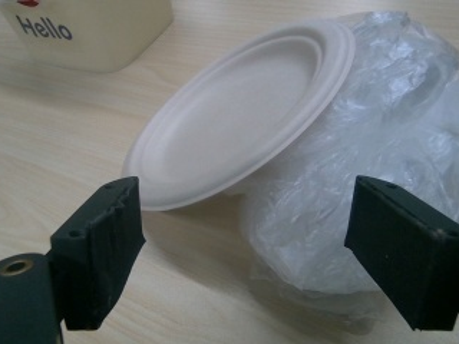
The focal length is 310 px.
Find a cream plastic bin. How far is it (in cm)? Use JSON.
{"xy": [88, 35], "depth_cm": 29.9}
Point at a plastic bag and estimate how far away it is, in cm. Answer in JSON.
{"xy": [409, 121], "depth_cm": 15.1}
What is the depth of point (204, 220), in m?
0.207
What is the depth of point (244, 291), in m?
0.175
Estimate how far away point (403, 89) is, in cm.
15.3
